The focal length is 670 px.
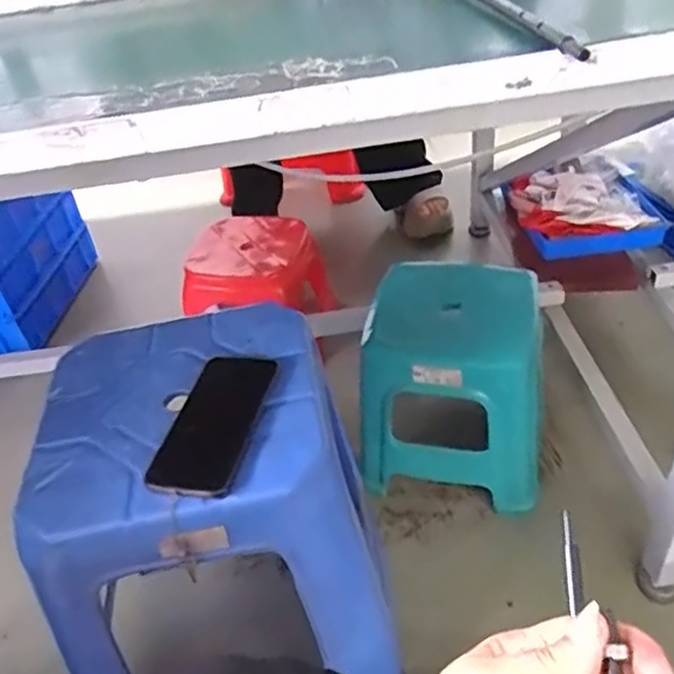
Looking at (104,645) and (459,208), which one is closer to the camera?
(104,645)

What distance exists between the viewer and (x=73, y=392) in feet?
2.224

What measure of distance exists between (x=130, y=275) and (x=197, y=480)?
1.128 m

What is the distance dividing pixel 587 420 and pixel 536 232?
35.9cm

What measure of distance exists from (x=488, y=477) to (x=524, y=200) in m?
0.565

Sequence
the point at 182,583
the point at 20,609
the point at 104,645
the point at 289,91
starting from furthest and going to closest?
the point at 20,609, the point at 182,583, the point at 104,645, the point at 289,91

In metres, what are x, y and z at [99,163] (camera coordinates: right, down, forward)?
(-0.123, -0.090, 0.346)

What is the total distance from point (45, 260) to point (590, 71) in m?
1.383

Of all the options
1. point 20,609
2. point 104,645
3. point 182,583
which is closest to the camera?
point 104,645

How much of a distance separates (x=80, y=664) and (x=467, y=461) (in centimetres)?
57.6

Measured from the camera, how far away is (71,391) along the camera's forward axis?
2.226 feet

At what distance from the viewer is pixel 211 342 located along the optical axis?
699 millimetres

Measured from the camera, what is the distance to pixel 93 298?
1.569 metres

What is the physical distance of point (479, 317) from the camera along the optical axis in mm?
913

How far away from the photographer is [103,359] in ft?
2.341

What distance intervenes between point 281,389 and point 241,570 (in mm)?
458

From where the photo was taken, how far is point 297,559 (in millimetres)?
590

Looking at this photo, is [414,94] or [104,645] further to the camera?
[104,645]

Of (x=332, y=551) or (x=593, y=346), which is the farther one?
(x=593, y=346)

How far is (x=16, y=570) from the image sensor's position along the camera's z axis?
1.223 m

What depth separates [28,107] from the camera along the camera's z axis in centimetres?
37.8

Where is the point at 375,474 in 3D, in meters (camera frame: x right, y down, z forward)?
(0.060, 0.213, 1.034)

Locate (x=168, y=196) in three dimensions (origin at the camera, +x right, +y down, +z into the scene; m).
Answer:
(-0.444, -0.371, 1.753)
